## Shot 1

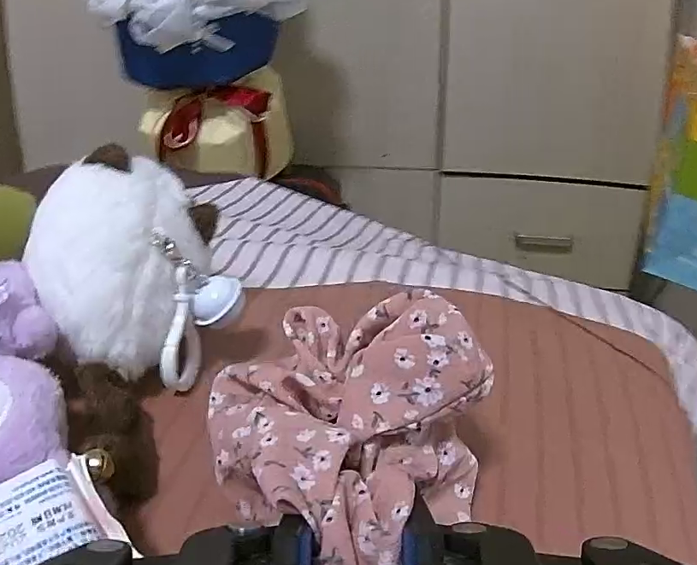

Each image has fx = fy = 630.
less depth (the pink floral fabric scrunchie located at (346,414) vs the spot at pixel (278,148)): The pink floral fabric scrunchie located at (346,414)
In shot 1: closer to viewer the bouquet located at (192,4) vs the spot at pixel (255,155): The bouquet located at (192,4)
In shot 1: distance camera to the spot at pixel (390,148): 962 millimeters
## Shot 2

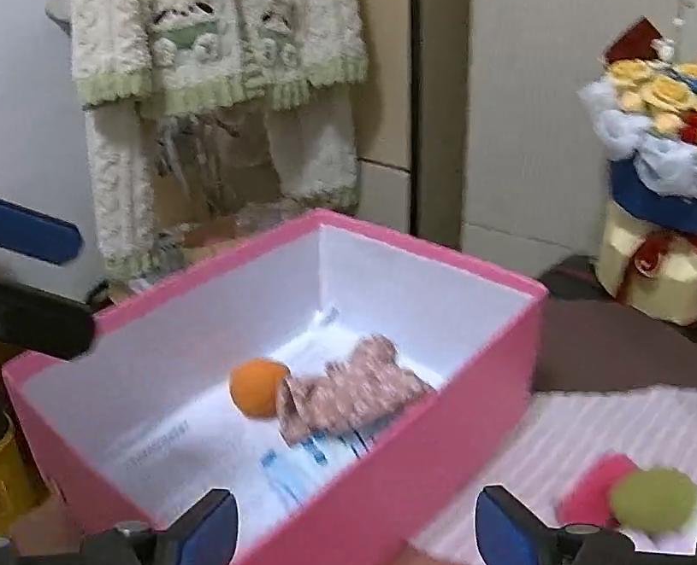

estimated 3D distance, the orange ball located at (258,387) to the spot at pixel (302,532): 198 millimeters
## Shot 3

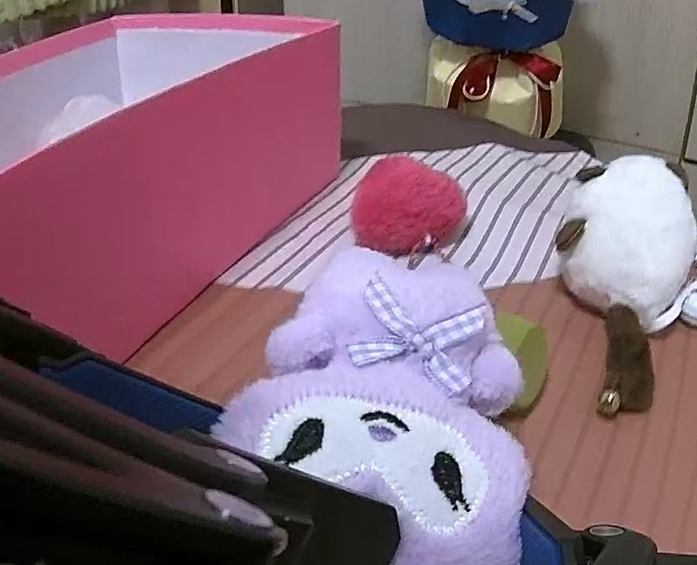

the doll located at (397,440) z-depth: 119 millimeters
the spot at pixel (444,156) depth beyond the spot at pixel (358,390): 335 millimeters
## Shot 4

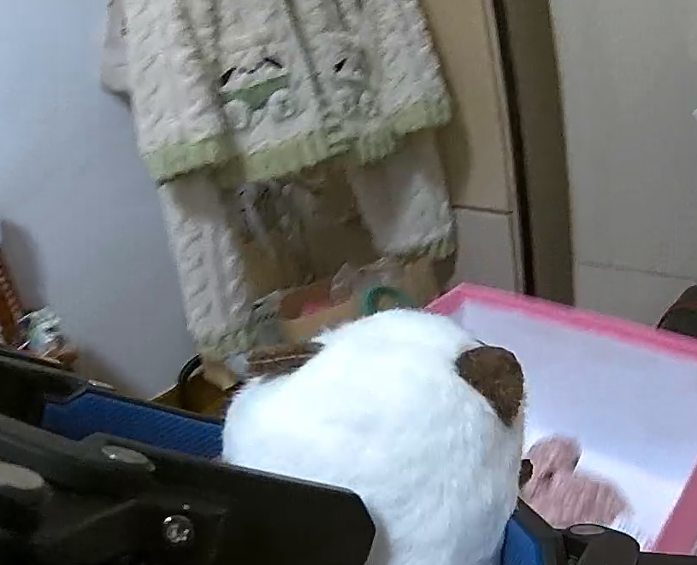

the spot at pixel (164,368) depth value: 1683 millimeters
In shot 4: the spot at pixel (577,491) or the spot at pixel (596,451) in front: The spot at pixel (577,491)
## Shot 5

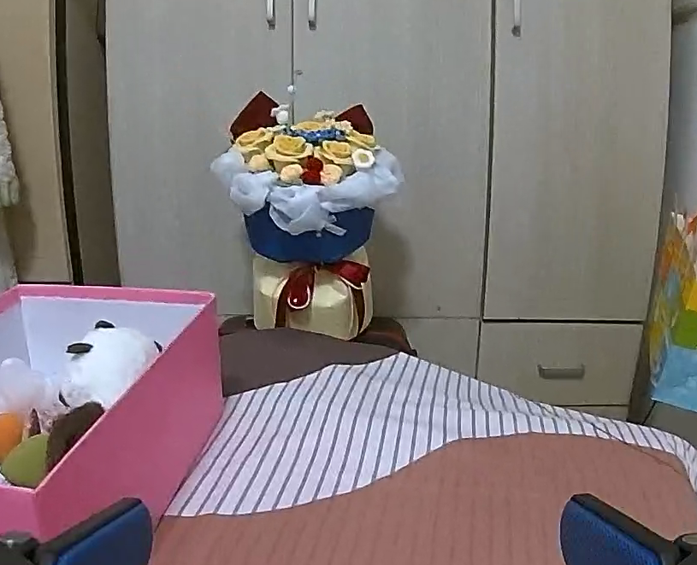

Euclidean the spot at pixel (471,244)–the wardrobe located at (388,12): 452 millimeters
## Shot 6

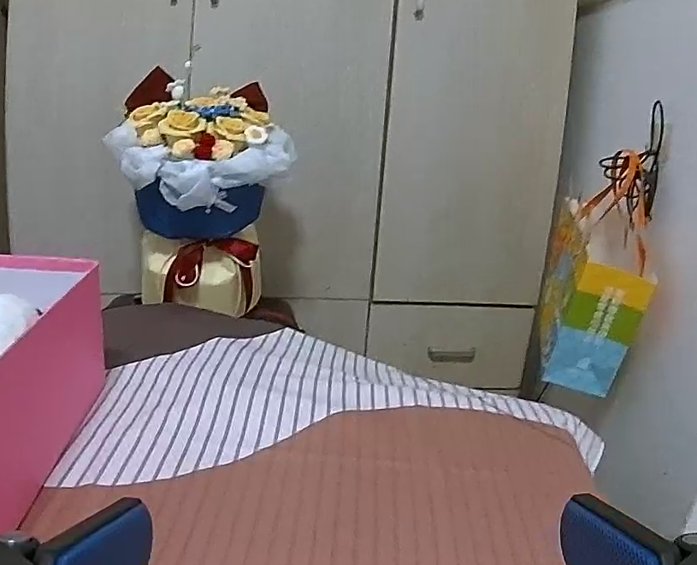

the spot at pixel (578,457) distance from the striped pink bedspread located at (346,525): 220 millimeters
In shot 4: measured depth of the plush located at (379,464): 106 millimeters
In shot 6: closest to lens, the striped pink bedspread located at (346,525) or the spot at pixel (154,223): The striped pink bedspread located at (346,525)
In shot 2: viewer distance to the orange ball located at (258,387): 445 millimeters
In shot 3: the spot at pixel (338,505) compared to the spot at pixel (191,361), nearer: The spot at pixel (338,505)
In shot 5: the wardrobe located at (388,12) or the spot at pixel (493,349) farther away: The spot at pixel (493,349)
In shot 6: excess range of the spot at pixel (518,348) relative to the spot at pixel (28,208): 223 millimeters
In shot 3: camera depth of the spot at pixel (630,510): 206 millimeters
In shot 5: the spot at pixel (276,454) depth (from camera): 483 millimeters
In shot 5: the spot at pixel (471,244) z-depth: 1171 millimeters
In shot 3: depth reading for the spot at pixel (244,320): 303 millimeters
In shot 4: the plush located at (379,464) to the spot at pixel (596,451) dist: 348 millimeters
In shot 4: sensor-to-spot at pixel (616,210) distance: 980 millimeters
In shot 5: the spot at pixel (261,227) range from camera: 920 millimeters
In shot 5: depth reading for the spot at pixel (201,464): 467 millimeters
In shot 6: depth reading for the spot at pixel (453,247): 1220 millimeters
